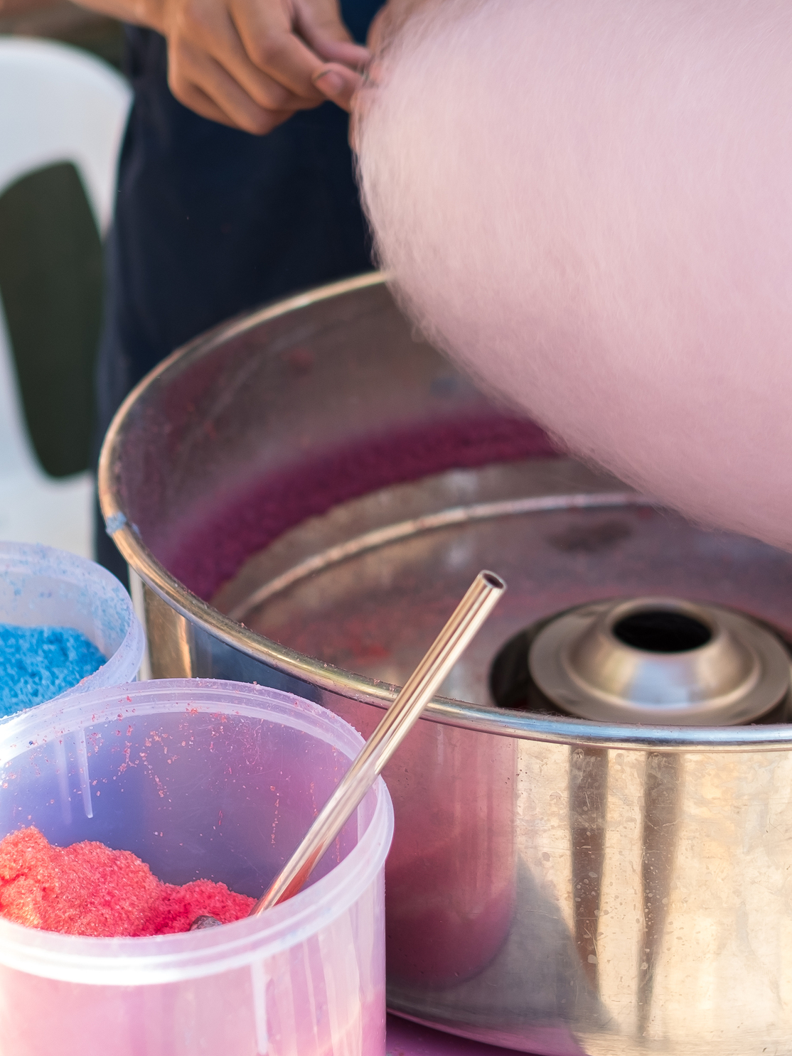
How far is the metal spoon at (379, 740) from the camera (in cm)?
50.5
